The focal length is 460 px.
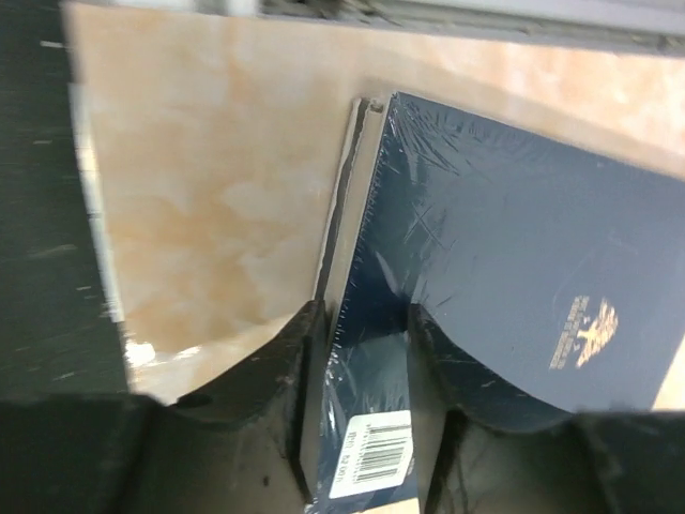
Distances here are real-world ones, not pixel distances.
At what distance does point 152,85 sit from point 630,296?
209 millimetres

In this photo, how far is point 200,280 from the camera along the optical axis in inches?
5.37

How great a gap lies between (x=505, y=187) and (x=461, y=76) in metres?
0.040

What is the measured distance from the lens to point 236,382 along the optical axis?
0.084m

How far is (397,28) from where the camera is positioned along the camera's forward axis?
13.7cm

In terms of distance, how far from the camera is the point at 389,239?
0.463 ft

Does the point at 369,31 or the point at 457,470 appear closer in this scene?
the point at 457,470

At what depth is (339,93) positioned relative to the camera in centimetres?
13.4

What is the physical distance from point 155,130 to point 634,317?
8.50 inches

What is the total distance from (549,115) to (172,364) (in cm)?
15.9

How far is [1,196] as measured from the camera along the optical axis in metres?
0.115

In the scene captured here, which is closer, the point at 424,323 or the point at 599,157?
the point at 424,323

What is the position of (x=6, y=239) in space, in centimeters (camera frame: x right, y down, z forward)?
(-8.4, -0.4, 11.9)

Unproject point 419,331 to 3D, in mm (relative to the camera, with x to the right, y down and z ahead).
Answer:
(19, 19, 116)

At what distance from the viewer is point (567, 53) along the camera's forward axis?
6.49 inches

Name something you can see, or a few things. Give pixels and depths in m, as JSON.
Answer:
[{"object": "book", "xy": [545, 246], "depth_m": 0.171}]

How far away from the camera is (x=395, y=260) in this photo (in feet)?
0.473

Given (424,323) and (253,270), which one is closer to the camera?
(424,323)
